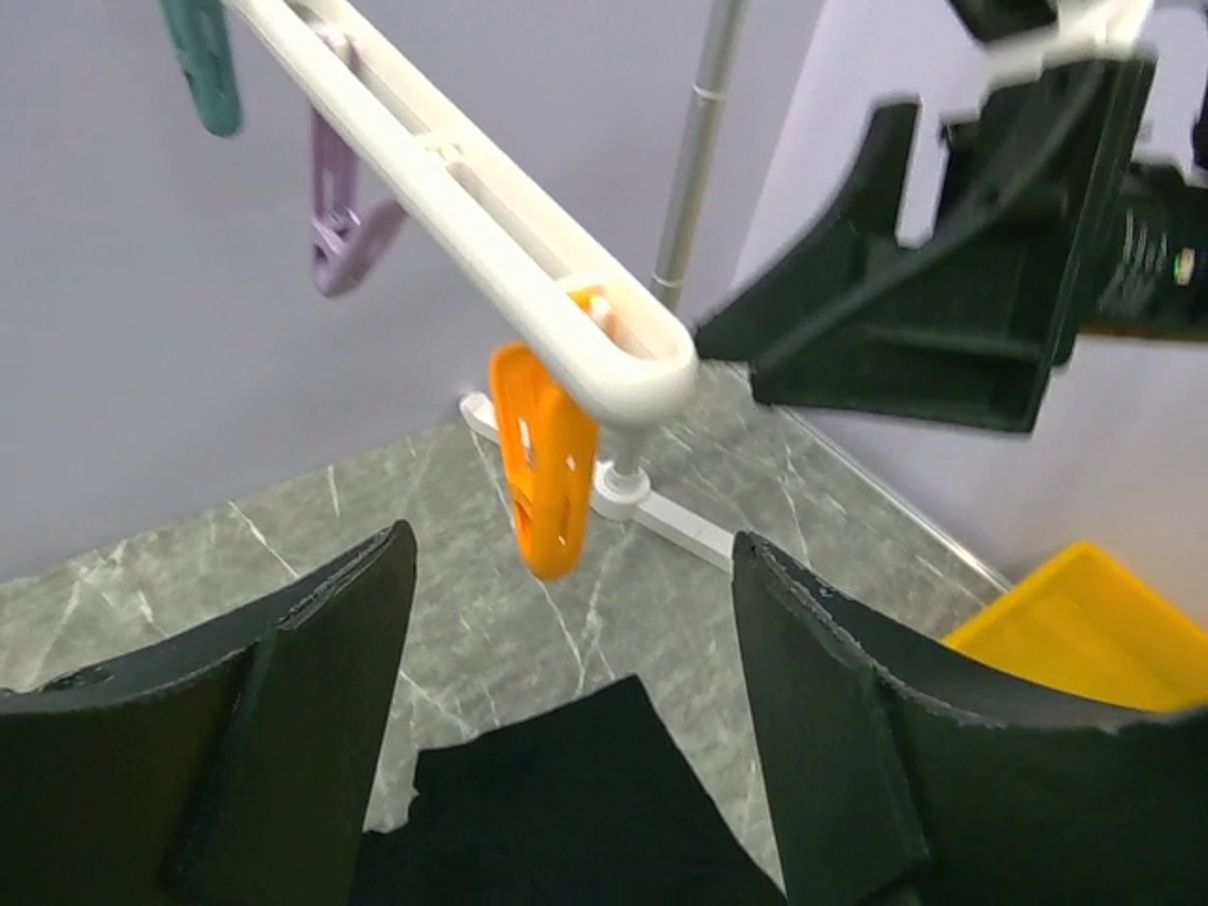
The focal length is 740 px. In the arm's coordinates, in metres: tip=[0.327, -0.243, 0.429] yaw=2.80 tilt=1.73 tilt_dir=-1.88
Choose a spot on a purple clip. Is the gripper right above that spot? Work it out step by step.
Purple clip: at (350, 240)
Spot straight below the gripper: (572, 545)
Error right in the picture ≈ -0.071 m
Error up in the picture ≈ 0.101 m
Picture right, in the arm's axes = (cos(yaw), sin(yaw)) = (cos(2.80), sin(2.80)) = (-0.942, 0.335)
Picture up, in the arm's axes = (-sin(yaw), cos(yaw)) = (-0.335, -0.942)
Move = error right × picture right + error up × picture up = -0.071 × (-0.942, 0.335) + 0.101 × (-0.335, -0.942) = (0.033, -0.119) m
Target = tip + move = (0.327, -0.243) + (0.033, -0.119) = (0.360, -0.362) m
Distance to move = √(0.033² + (-0.119)²) = 0.123 m
Lined up (within 0.02 m)? 0.123 ≥ 0.02, so no
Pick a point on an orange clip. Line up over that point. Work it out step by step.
Orange clip: at (548, 435)
Spot straight below the gripper: (572, 545)
Error right in the picture ≈ -0.007 m
Error up in the picture ≈ 0.026 m
Picture right, in the arm's axes = (cos(yaw), sin(yaw)) = (cos(2.80), sin(2.80)) = (-0.942, 0.335)
Picture up, in the arm's axes = (-sin(yaw), cos(yaw)) = (-0.335, -0.942)
Move = error right × picture right + error up × picture up = -0.007 × (-0.942, 0.335) + 0.026 × (-0.335, -0.942) = (-0.002, -0.027) m
Target = tip + move = (0.327, -0.243) + (-0.002, -0.027) = (0.325, -0.270) m
Distance to move = √((-0.002)² + (-0.027)²) = 0.027 m
Lined up to begin with (within 0.02 m)? 0.027 ≥ 0.02, so no
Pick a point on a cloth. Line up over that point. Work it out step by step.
Cloth: at (576, 803)
Spot straight below the gripper: (572, 545)
Error right in the picture ≈ 0.059 m
Error up in the picture ≈ 0.125 m (as if seen from straight overhead; perspective puts the point's pixel below the landing spot)
Picture right, in the arm's axes = (cos(yaw), sin(yaw)) = (cos(2.80), sin(2.80)) = (-0.942, 0.335)
Picture up, in the arm's axes = (-sin(yaw), cos(yaw)) = (-0.335, -0.942)
Move = error right × picture right + error up × picture up = 0.059 × (-0.942, 0.335) + 0.125 × (-0.335, -0.942) = (-0.097, -0.098) m
Target = tip + move = (0.327, -0.243) + (-0.097, -0.098) = (0.230, -0.341) m
Distance to move = √((-0.097)² + (-0.098)²) = 0.138 m
Lined up to begin with (within 0.02 m)? 0.138 ≥ 0.02, so no
